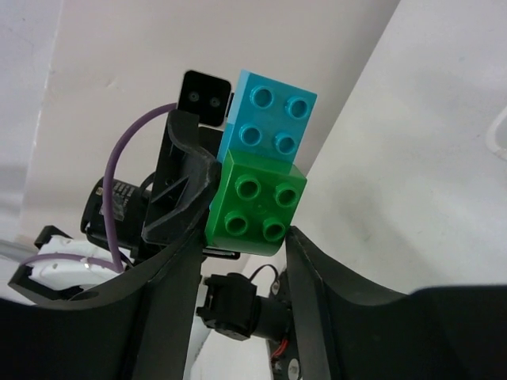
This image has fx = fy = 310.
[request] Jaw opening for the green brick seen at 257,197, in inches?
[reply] 1.3 inches
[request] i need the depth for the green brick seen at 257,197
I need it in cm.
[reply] 12.7 centimeters
